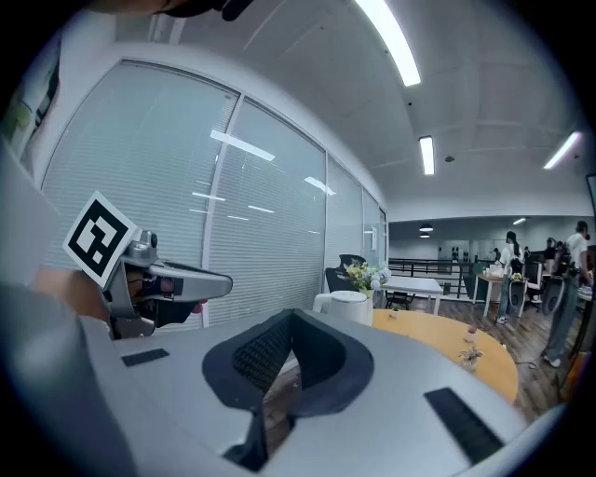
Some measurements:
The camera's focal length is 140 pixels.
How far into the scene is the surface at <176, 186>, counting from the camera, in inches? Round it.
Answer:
Somewhere near 23 inches.
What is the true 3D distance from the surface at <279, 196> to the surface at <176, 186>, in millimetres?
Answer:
Estimated: 701 millimetres.
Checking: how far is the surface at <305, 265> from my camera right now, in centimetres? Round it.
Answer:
The depth is 124 centimetres.
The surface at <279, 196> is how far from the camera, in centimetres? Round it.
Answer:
Depth: 107 centimetres.
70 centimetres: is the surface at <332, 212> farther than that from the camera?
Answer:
yes
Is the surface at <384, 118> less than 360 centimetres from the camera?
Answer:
yes
